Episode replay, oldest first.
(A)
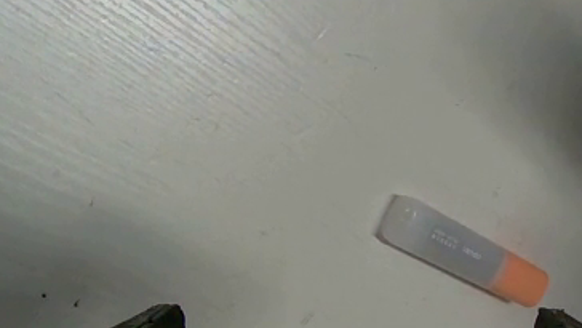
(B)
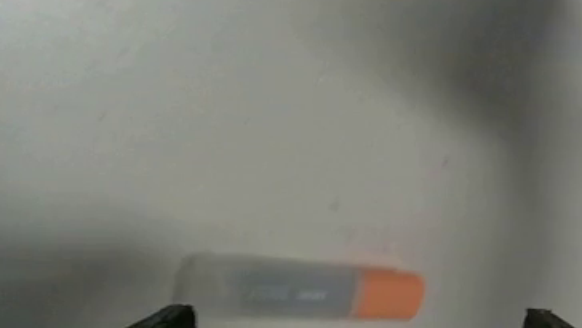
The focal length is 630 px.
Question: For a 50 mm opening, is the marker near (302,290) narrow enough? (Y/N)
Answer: Y

